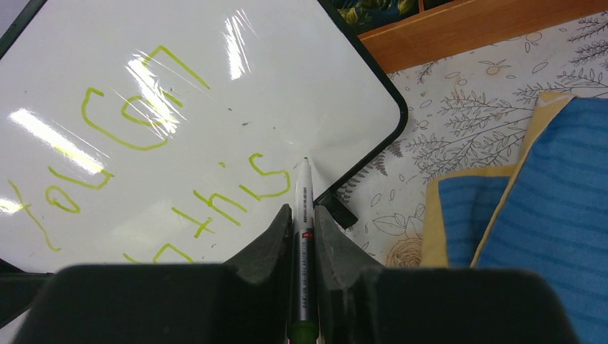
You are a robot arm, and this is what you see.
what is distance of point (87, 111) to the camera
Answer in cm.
19.9 centimeters.
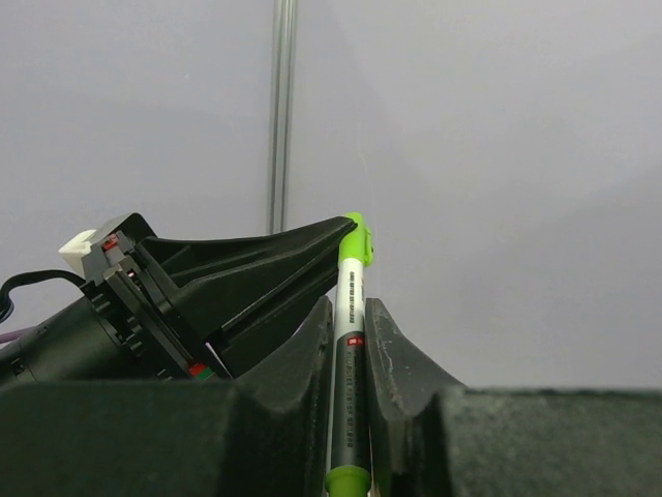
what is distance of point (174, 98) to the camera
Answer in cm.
68.5 centimeters.
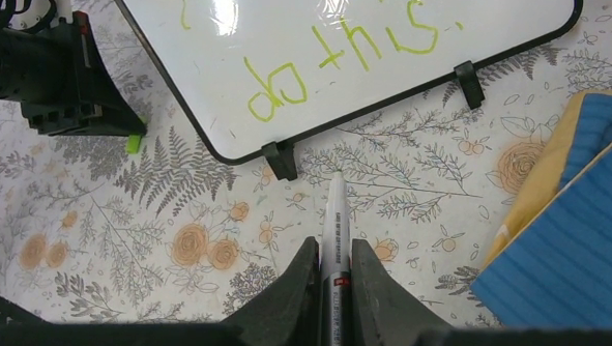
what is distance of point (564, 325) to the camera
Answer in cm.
24.1 centimeters.
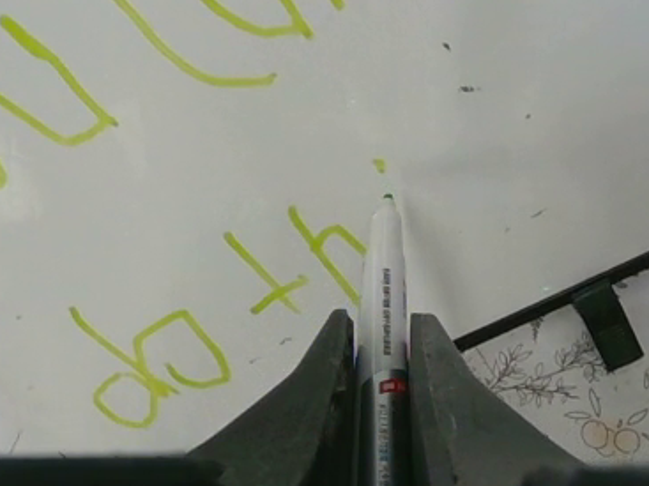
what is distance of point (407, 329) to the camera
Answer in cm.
13.7 centimeters.
